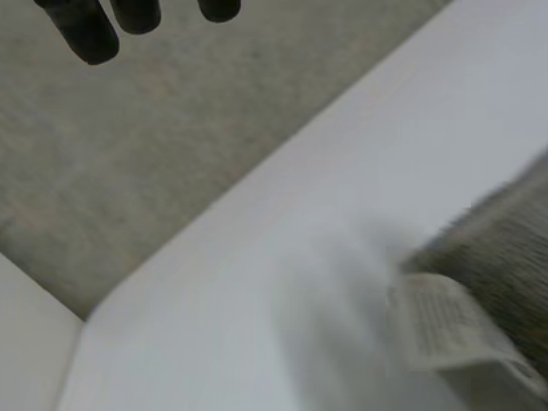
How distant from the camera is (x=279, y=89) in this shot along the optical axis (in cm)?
59.3

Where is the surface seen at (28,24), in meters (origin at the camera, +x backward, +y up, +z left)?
(-0.533, 0.183, 0.247)

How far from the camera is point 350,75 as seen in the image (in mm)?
601

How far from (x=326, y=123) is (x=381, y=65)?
0.100 metres

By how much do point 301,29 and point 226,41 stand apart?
8.4cm

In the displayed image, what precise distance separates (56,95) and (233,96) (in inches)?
7.32

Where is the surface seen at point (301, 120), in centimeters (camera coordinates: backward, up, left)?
(-60.7, 10.0, -3.2)

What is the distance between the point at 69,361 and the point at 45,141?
9.09 inches

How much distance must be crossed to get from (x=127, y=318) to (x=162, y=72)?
25.9 centimetres

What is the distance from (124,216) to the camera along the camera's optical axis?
1.997ft

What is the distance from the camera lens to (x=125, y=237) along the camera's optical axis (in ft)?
2.022

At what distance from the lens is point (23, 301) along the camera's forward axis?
0.557 m

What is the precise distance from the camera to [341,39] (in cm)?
58.7

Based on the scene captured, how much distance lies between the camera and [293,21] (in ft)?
1.877

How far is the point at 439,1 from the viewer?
59.3cm

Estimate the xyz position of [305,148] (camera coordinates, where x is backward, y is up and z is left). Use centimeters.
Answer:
(-55.0, 6.1, -3.4)

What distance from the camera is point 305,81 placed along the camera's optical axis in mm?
595

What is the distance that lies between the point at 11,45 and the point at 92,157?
13.7cm
